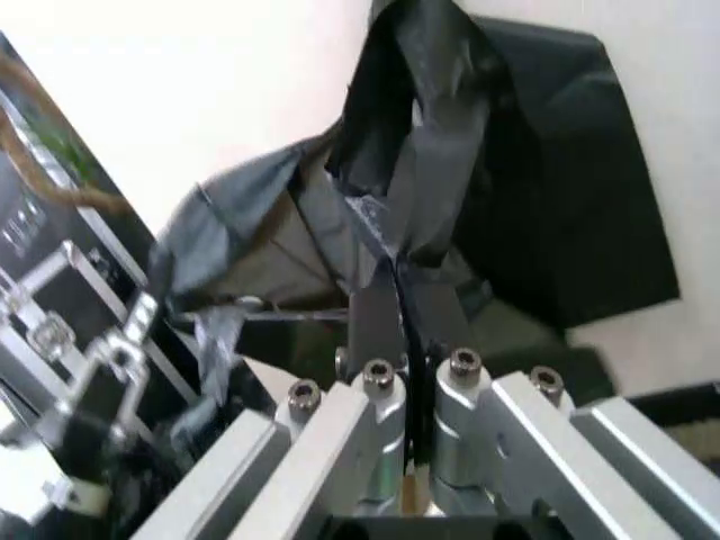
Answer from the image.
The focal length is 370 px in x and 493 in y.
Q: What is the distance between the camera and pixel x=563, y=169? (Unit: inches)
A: 16.4in
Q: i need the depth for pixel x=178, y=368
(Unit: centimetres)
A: 110.4cm
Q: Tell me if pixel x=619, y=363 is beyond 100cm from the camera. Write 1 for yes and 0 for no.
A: 0
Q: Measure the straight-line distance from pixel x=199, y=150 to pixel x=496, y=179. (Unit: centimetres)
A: 46.6cm
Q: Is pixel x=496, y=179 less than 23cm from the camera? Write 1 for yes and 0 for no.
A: 0
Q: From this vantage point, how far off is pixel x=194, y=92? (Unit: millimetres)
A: 561mm
